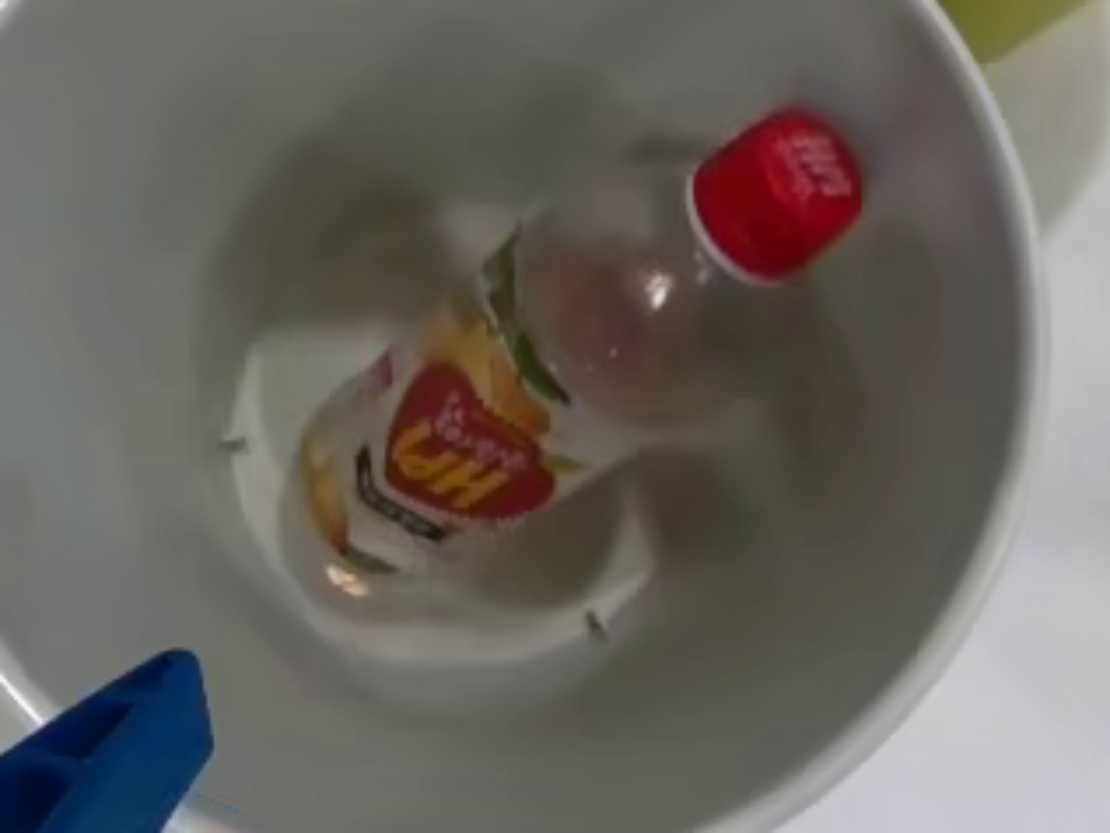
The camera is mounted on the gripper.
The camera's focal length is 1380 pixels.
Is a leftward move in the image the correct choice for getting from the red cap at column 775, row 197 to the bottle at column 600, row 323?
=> yes
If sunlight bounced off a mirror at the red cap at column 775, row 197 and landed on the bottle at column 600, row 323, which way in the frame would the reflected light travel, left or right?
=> left
